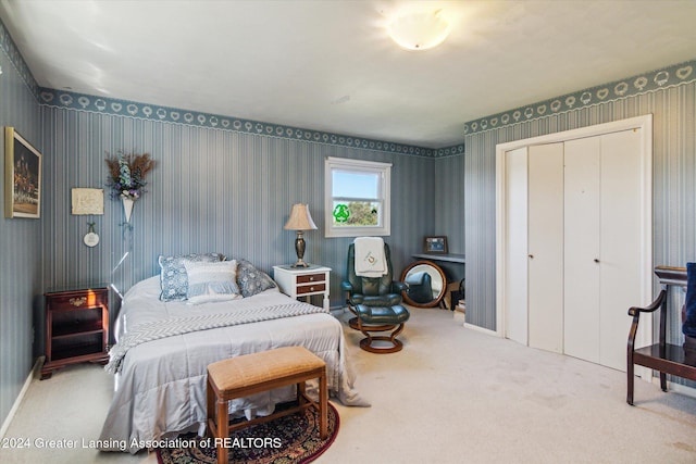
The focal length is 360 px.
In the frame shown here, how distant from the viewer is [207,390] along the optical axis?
7.04 ft

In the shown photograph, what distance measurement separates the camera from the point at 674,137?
9.29 ft

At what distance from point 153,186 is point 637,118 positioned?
4544 mm

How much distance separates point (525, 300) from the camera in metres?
3.89

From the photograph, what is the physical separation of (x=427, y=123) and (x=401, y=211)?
1641 millimetres

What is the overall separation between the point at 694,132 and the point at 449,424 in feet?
9.25

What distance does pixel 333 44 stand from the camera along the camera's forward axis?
246cm

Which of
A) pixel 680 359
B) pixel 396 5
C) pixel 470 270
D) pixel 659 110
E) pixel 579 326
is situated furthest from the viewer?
pixel 470 270

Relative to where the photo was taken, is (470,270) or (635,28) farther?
(470,270)

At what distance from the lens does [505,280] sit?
13.3 ft

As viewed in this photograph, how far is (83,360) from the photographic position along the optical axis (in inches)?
123

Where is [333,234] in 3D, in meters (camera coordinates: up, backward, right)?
(-0.03, -5.04, -0.20)

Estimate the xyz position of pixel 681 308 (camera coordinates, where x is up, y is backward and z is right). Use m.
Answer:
(-0.59, -2.78, 2.56)

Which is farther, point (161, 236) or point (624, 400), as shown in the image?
point (161, 236)

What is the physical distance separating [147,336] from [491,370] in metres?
2.74

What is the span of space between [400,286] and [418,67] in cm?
242

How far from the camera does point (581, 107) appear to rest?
3.36m

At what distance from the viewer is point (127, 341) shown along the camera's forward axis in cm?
221

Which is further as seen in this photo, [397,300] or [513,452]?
[397,300]

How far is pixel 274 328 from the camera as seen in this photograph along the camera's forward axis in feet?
8.25

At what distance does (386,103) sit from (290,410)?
2.93m

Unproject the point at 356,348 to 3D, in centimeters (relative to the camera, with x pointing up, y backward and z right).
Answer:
(-120, -373, 8)

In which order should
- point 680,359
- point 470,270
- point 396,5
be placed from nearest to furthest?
point 396,5 < point 680,359 < point 470,270
